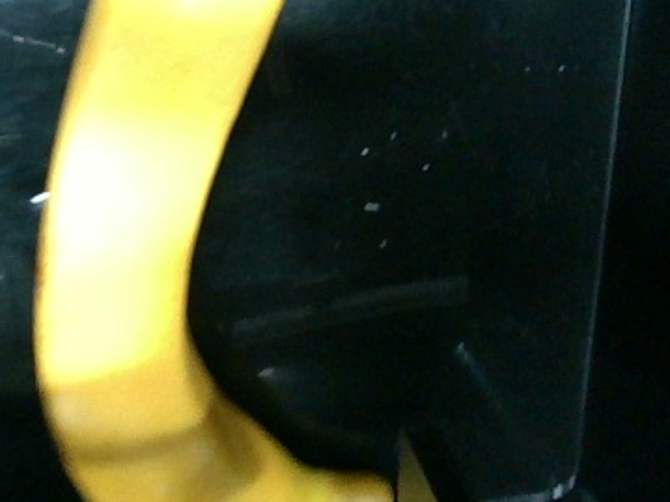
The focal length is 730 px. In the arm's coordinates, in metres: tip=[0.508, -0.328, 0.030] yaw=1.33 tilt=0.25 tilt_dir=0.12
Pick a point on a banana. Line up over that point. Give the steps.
Banana: pixel (168, 461)
Spot straight below the gripper: (189, 438)
Error right in the image ≈ -0.005 m
Error up in the image ≈ -0.005 m
Image right, in the arm's axes = (cos(yaw), sin(yaw)) = (cos(1.33), sin(1.33)) = (0.238, 0.971)
Image up, in the arm's axes = (-sin(yaw), cos(yaw)) = (-0.971, 0.238)
Move = error right · image right + error up · image up = -0.005 · (0.238, 0.971) + (-0.005) · (-0.971, 0.238) = (0.004, -0.006) m
Target = tip + move = (0.508, -0.328) + (0.004, -0.006) = (0.512, -0.334) m
Length of the move = √(0.004² + (-0.006)²) = 0.007 m
Lined up to begin with (within 0.02 m)? 0.007 < 0.02, so yes
